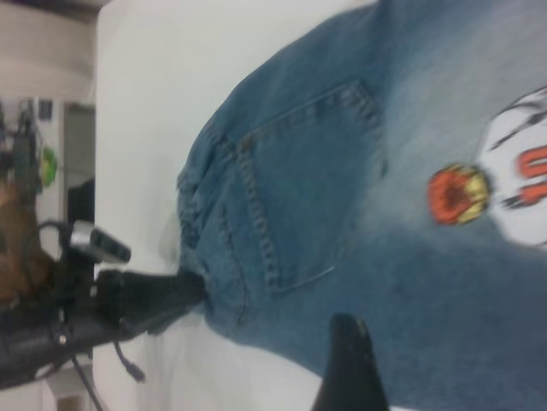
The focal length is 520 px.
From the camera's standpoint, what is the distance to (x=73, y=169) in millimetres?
1423

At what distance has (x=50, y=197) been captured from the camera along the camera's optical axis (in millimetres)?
1464

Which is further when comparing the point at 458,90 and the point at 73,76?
the point at 73,76

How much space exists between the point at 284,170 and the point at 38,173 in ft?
4.636

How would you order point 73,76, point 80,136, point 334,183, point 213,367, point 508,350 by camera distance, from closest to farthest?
1. point 508,350
2. point 334,183
3. point 213,367
4. point 73,76
5. point 80,136

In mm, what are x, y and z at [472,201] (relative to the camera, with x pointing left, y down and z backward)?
(-89, -4, -230)

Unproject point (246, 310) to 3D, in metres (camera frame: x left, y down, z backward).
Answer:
(0.016, 0.073, -0.380)

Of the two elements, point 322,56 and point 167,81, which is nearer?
point 322,56

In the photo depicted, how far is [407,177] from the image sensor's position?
0.858 feet

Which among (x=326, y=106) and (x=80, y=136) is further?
(x=80, y=136)

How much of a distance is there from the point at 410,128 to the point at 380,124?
2.1 centimetres

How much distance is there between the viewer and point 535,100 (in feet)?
0.680

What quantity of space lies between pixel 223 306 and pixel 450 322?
20.4cm

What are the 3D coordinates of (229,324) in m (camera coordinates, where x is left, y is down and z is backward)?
(0.031, 0.088, -0.403)

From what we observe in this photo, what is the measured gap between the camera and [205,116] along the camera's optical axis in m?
0.450

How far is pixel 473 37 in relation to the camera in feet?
0.758

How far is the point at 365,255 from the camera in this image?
0.285 m

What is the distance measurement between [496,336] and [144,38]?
483mm

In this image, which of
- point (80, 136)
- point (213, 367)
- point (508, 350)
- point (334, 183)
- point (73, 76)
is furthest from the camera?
point (80, 136)

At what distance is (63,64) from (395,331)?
0.722m

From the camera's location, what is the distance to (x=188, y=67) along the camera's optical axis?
47.6cm

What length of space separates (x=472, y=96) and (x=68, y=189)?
1.343 m

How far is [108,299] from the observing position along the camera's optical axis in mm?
400
